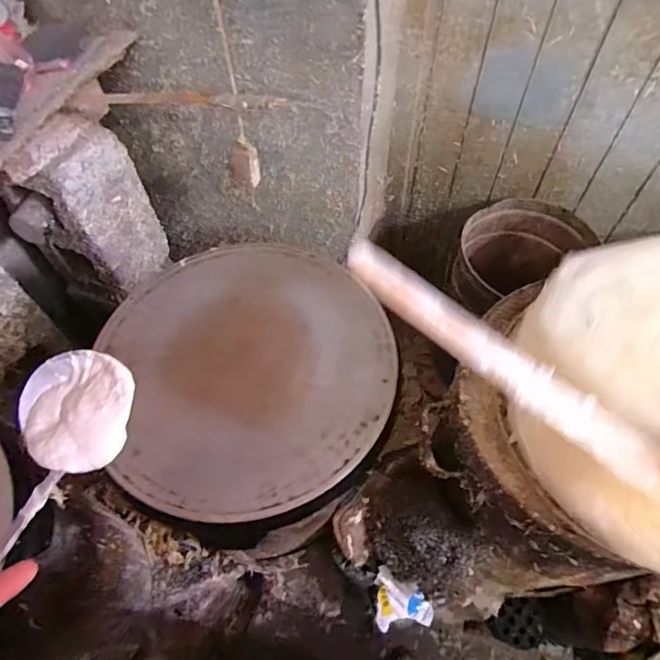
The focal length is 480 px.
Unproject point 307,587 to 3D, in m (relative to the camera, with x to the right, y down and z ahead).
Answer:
(-0.051, 0.575, 1.062)

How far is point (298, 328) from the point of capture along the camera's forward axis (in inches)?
24.36

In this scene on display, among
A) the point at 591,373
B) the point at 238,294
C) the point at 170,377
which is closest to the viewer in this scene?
the point at 591,373

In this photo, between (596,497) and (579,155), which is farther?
(579,155)

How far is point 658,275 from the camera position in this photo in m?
0.542

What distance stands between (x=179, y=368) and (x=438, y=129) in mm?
758

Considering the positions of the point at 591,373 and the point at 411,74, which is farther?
the point at 411,74

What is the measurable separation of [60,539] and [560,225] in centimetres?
109.7

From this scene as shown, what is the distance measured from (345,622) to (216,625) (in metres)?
0.315

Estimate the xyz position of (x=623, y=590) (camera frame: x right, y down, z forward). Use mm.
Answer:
(388, 345, 630)

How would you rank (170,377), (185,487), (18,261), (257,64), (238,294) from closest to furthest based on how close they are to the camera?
(185,487) < (170,377) < (238,294) < (257,64) < (18,261)

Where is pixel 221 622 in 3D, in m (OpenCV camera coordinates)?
(-0.266, 0.719, 1.171)

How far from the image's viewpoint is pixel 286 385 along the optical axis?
0.584 metres

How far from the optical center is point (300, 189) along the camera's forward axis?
101.3 cm

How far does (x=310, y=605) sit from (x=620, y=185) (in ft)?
3.603

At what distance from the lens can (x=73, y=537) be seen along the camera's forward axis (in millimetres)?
642

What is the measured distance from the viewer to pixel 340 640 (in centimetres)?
117.0

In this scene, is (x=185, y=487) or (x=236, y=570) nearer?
(x=185, y=487)

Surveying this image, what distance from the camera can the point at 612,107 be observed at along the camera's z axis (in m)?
0.847

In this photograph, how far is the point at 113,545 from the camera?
2.525 ft

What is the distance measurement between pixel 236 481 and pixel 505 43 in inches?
33.24

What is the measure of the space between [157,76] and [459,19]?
1.853 ft

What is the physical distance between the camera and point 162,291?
67.2 centimetres
